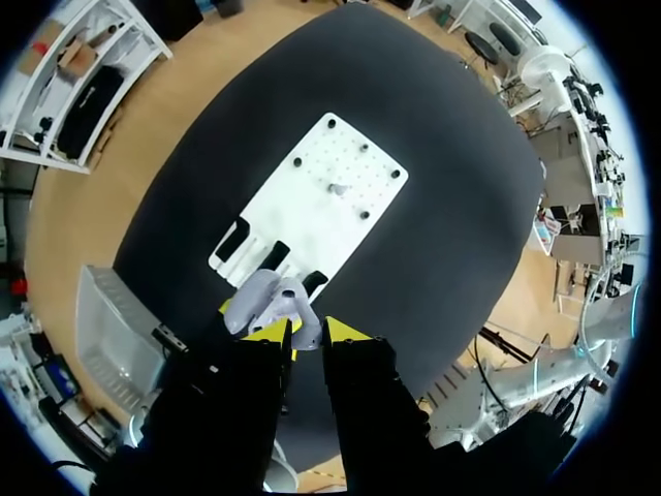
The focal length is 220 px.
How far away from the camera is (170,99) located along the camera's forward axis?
1.00 metres

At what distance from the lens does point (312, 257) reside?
0.31 meters

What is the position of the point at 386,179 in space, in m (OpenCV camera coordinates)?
(0.105, -0.093, 0.306)

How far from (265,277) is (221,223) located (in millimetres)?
220

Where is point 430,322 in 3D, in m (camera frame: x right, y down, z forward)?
(0.199, 0.142, 0.326)

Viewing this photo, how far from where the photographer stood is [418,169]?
1.021 ft

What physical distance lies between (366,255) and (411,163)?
16.5cm

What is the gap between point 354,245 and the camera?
310 millimetres

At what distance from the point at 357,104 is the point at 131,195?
1462 mm

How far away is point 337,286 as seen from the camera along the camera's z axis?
316mm

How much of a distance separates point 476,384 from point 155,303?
0.75 metres

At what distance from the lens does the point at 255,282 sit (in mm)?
123

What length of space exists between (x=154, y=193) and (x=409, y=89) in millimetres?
495

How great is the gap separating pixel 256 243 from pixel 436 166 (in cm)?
31.3

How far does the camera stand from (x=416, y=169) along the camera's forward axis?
31.1 cm

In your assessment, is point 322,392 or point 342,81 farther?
point 322,392

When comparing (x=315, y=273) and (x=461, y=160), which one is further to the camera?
(x=461, y=160)

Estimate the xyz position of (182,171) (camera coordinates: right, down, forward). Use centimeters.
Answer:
(-22.1, -11.7, 30.0)

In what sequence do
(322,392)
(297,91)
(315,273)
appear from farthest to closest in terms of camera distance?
(322,392)
(297,91)
(315,273)

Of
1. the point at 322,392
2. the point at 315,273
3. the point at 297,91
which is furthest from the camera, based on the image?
the point at 322,392

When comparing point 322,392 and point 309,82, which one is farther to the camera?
point 322,392

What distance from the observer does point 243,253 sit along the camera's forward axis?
30.4 centimetres

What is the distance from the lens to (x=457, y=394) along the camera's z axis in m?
0.39
